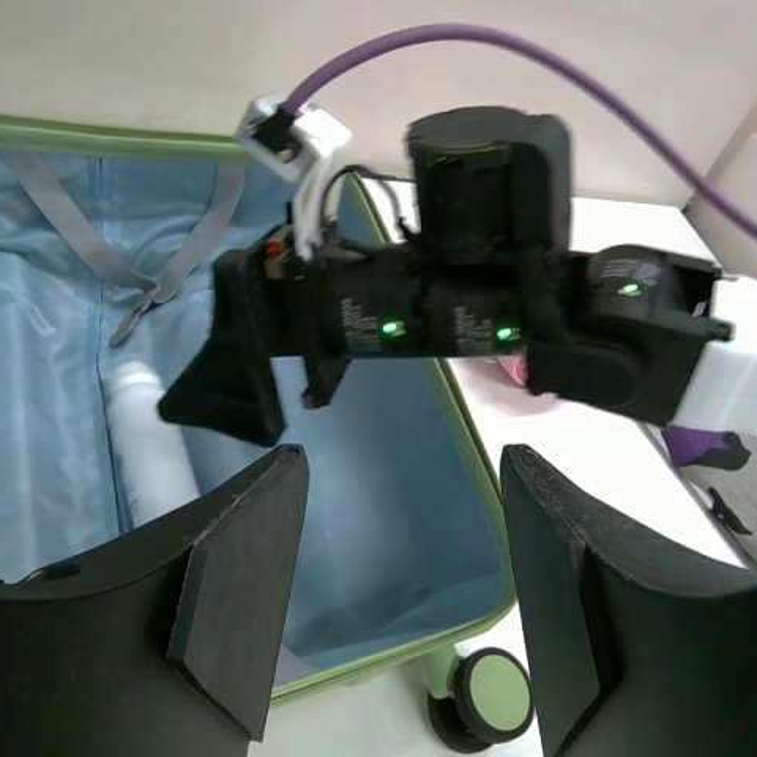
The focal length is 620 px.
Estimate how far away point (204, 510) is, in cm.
10.0
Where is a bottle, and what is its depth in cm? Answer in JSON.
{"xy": [149, 448], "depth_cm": 41.6}
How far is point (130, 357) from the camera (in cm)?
46.8
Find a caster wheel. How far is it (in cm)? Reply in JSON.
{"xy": [486, 713], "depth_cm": 37.3}
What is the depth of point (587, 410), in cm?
63.1
